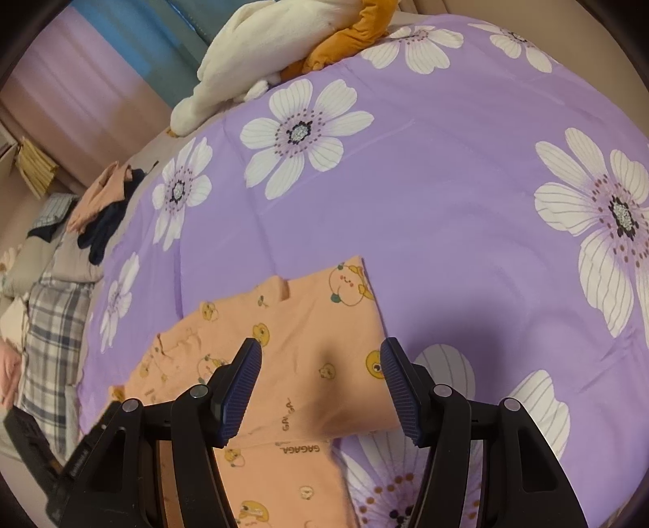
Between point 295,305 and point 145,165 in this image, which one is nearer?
point 295,305

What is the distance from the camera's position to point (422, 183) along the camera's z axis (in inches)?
8.70

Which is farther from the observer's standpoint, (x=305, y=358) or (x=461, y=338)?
(x=305, y=358)

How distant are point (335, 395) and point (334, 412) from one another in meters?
0.013

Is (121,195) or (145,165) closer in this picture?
(121,195)

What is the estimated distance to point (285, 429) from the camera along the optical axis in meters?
0.170

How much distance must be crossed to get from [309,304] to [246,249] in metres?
0.130

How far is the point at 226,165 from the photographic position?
39.5cm

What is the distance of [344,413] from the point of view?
15.5cm

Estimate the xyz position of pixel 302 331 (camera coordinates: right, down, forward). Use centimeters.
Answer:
(-1.7, 4.3, 20.2)

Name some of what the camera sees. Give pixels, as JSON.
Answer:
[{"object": "plaid pillow", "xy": [53, 345]}]

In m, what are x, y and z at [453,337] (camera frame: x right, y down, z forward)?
(0.090, 0.040, 0.153)

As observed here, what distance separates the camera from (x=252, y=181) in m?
0.357

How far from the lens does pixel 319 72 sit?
13.77 inches

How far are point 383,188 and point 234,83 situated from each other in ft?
1.549

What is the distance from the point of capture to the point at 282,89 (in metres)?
0.366

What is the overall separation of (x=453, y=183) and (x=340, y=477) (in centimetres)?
26.3

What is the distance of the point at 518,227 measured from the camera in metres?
0.158
